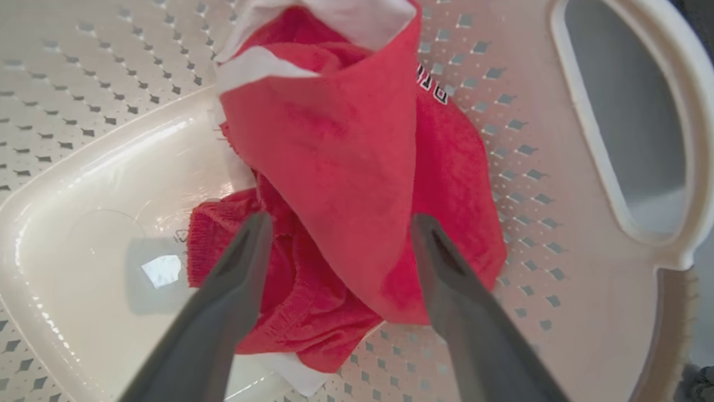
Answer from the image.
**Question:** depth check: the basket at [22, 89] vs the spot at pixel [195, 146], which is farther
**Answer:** The spot at pixel [195, 146].

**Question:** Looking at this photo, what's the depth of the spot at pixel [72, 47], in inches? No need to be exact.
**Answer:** About 5in.

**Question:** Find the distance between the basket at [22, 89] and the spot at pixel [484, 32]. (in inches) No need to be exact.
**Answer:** About 7in.

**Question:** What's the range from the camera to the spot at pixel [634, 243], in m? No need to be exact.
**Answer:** About 0.14m.

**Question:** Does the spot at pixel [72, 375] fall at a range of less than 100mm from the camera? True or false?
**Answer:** False.

